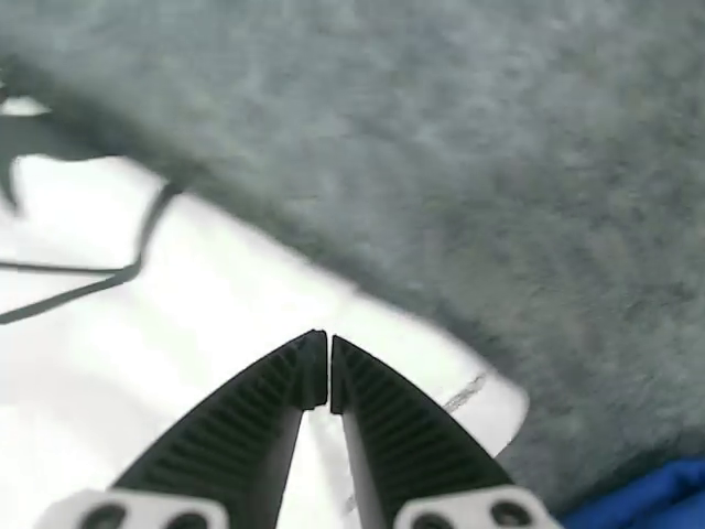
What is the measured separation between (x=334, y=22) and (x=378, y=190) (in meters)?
0.049

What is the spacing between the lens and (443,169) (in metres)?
0.155

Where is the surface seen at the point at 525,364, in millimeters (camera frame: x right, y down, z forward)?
(59, 36, 180)

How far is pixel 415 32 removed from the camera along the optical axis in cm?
14.1

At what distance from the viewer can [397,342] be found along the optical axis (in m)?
0.168

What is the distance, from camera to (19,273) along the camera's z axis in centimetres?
16.2

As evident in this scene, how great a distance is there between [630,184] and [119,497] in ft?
0.524

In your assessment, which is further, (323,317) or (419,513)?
(323,317)

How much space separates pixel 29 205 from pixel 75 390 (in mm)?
68

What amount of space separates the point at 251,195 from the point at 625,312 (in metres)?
0.133

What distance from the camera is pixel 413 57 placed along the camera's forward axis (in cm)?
14.3

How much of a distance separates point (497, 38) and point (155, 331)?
0.143 m

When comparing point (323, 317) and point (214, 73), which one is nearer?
point (214, 73)

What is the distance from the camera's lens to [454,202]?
159mm

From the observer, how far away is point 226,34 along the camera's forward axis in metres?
0.140

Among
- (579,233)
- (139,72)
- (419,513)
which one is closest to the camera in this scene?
(419,513)

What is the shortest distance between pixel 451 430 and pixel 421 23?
10.9 centimetres

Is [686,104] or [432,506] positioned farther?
[686,104]

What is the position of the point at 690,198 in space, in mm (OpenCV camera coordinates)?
(105, -21, 161)

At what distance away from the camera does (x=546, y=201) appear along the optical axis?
16.0cm

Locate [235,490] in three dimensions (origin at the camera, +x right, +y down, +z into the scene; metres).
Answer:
(-0.020, 0.036, 0.079)

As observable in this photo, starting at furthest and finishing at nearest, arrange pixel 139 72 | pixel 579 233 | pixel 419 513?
1. pixel 579 233
2. pixel 139 72
3. pixel 419 513

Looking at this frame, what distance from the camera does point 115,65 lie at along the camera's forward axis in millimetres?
141
